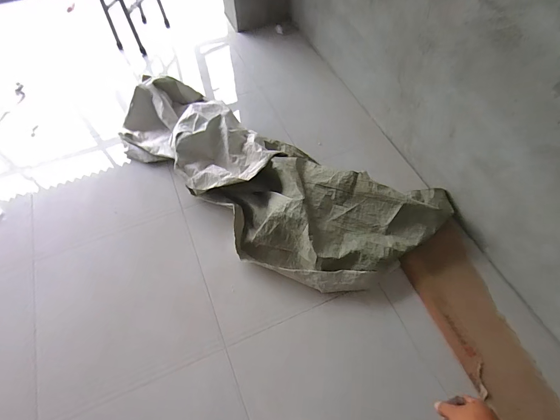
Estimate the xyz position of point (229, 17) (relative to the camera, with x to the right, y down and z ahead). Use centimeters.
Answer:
(-40.4, -153.3, 246.4)

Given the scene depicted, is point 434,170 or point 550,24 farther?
point 434,170

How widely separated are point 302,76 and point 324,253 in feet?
5.365

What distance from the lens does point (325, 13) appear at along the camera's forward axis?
2.058m

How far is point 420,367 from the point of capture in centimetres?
131.7

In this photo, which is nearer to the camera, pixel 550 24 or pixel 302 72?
pixel 550 24

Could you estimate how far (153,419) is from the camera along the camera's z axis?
1.275m

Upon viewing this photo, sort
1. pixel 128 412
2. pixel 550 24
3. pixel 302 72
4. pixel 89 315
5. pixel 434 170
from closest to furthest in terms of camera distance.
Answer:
pixel 550 24, pixel 128 412, pixel 89 315, pixel 434 170, pixel 302 72

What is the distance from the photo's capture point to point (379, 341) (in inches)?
53.62

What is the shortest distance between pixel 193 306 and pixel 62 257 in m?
0.693

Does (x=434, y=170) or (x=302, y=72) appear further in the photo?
(x=302, y=72)

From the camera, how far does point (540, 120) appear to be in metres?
1.093

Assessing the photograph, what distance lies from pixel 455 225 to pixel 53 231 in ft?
6.637

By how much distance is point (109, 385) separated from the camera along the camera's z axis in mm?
1338

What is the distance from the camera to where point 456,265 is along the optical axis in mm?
1533

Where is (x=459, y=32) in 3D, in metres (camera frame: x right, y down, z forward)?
(0.739, -0.735, 1.279)

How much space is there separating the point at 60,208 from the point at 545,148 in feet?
7.086

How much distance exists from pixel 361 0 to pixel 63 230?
6.666 ft

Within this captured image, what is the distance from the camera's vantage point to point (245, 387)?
1.305 metres

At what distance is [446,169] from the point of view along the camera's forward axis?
5.101ft

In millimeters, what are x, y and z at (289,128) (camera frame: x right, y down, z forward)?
(81, -712, 2707)

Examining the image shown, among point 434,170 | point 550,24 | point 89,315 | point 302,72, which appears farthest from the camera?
point 302,72

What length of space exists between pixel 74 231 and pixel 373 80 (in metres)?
1.853
